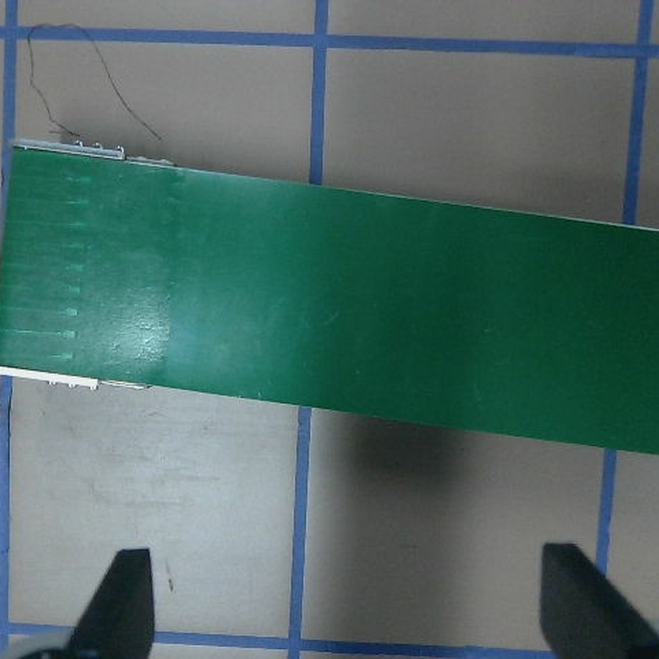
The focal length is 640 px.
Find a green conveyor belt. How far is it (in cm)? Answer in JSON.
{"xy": [378, 305], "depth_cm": 42.9}
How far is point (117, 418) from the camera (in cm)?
50.9
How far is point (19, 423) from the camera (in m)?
0.512
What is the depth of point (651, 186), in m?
0.488
